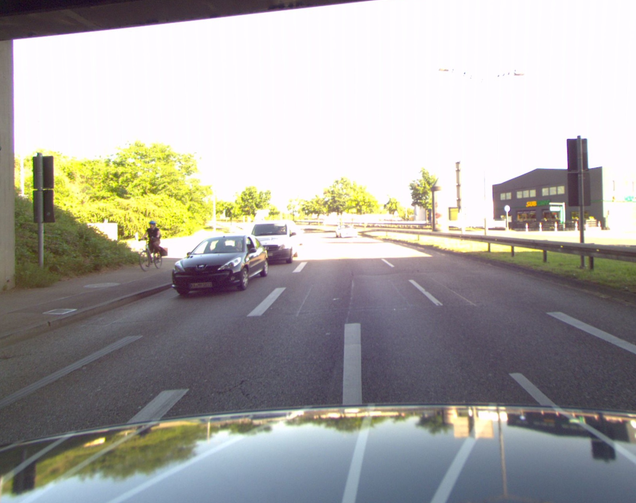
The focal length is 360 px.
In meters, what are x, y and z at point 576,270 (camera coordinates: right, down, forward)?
(7.30, 0.56, 9.15)

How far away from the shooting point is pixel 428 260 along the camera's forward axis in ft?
47.2

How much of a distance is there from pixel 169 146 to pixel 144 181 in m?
8.53

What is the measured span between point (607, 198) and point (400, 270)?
3912 centimetres

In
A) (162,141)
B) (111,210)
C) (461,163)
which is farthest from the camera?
(162,141)

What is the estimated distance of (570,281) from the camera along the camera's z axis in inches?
295

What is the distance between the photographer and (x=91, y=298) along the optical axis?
9.23 m

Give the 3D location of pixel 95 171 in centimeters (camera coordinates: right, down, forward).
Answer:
(-3100, -1171, 5648)

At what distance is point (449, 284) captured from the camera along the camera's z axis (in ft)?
29.6

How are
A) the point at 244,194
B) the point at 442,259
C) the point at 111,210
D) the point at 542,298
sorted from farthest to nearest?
the point at 244,194, the point at 111,210, the point at 442,259, the point at 542,298

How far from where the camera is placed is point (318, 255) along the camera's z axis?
796 inches

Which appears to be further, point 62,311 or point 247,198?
point 247,198

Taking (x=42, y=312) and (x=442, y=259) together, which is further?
(x=442, y=259)

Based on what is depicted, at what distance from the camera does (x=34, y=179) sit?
35.2 feet

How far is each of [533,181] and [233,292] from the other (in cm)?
4897

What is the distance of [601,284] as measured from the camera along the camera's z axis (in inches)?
268

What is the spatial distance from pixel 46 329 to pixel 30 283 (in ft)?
13.3

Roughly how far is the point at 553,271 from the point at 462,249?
24.0ft

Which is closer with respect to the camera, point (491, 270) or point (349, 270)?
point (491, 270)

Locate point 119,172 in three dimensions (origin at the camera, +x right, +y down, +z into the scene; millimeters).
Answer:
(-28136, -11744, 56979)

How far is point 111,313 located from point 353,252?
14105 millimetres

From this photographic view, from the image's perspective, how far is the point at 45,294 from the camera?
9902 mm

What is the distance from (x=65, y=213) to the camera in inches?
633
